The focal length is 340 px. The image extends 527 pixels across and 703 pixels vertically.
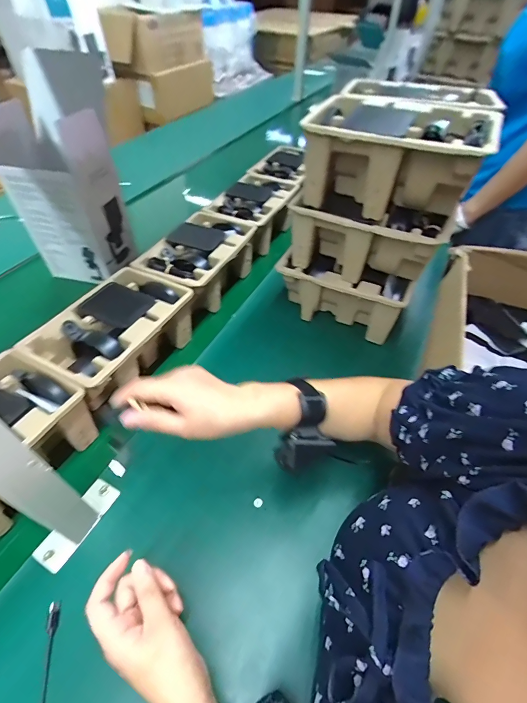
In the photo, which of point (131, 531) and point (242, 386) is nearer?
point (242, 386)

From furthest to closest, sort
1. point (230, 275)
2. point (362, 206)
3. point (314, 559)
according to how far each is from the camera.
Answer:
point (230, 275) > point (362, 206) > point (314, 559)

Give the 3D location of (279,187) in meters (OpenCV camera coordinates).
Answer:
(0.039, -0.403, 0.844)

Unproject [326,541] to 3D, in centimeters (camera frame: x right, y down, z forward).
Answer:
(7.5, 22.7, 41.1)

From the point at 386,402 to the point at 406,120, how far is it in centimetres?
39.2

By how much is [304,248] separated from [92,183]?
1.322 ft

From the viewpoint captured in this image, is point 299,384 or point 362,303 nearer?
point 299,384

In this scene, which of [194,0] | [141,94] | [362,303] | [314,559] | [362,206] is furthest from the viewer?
[194,0]

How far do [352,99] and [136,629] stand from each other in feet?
2.27

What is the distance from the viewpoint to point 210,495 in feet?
1.46

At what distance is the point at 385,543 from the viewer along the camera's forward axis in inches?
10.03

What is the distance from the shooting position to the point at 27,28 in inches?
66.57

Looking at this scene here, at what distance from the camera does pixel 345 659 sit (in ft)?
0.76

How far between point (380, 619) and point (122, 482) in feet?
1.13

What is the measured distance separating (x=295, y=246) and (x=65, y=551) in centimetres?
51.8

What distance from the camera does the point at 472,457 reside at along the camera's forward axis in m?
0.24

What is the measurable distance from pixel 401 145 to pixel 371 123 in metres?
0.17

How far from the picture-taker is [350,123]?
1.776ft

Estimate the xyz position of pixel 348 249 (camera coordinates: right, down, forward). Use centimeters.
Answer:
(13.1, -15.9, 53.2)

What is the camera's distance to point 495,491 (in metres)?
0.20

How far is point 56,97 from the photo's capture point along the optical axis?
62.6 centimetres

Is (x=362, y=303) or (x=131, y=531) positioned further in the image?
(x=362, y=303)

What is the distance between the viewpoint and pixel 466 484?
8.96 inches
